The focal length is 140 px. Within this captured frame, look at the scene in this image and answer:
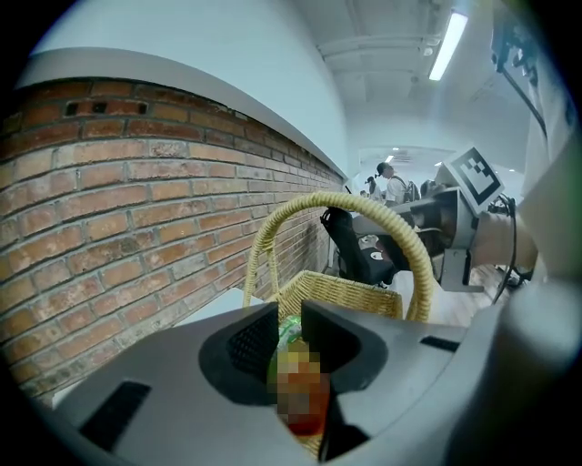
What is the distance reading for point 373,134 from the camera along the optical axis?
2194 millimetres

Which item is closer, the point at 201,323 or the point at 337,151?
the point at 201,323

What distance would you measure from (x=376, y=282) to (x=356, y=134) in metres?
2.868

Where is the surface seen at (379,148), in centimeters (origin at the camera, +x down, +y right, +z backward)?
(-183.5, 193.2, -235.1)

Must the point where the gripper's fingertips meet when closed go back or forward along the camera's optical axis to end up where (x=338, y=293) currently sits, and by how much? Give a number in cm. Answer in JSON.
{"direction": "forward", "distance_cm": 7.9}

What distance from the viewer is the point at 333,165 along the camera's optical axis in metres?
1.419

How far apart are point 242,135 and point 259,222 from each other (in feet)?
1.281

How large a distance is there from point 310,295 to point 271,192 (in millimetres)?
591

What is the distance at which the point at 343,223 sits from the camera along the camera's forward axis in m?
0.932

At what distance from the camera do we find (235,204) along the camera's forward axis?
508 millimetres

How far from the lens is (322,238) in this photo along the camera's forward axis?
160.7 cm

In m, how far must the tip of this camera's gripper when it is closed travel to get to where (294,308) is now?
0.095

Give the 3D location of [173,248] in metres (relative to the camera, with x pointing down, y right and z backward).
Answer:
(0.041, -0.328, -0.321)

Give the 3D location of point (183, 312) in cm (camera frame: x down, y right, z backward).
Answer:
(25.0, -33.8, -33.9)

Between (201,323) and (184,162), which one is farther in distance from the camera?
(184,162)

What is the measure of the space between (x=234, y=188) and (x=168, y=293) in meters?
0.417

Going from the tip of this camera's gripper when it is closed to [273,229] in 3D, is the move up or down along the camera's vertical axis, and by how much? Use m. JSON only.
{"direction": "up", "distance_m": 0.057}

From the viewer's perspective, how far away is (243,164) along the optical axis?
510mm

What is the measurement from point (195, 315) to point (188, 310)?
2.8 centimetres

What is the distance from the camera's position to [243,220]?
54.8 cm

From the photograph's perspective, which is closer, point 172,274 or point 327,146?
point 172,274

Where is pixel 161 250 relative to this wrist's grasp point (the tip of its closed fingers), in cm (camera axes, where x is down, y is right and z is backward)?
(-0.9, -35.3, -18.1)

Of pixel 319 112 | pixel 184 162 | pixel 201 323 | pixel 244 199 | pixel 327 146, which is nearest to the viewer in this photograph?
pixel 201 323

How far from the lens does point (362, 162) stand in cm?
295.3

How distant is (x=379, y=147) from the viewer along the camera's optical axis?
7.578 feet

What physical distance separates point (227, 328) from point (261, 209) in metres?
0.610

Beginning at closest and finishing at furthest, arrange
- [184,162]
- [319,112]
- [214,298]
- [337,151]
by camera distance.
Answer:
1. [184,162]
2. [214,298]
3. [319,112]
4. [337,151]
